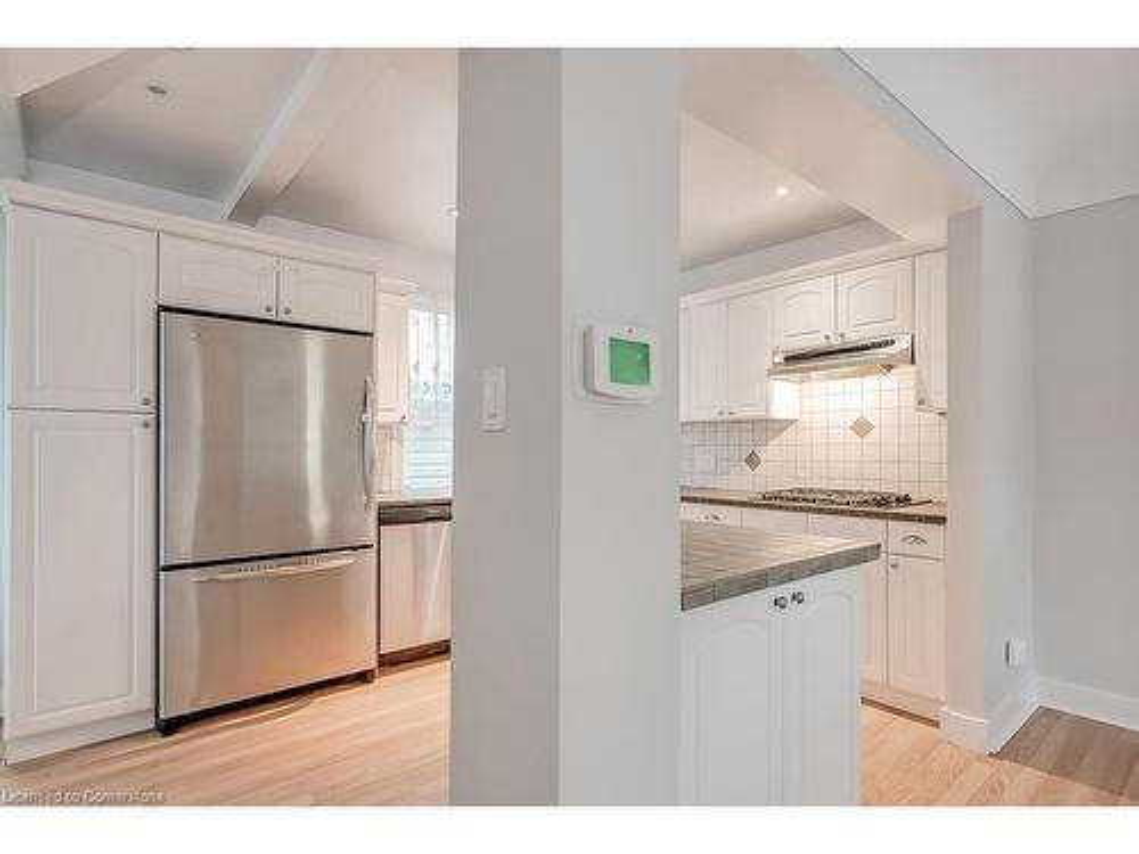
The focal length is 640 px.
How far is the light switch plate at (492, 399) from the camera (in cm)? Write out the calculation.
Edge pixels: (494, 367), (493, 431)
Physical span ≈ 11.3 cm
Span in the image = sqrt((494 - 493)^2 + (431 - 367)^2) = 64 px
Depth = focal length * physical span / span in the image = 640 * 11.3 / 64 = 113.0 cm
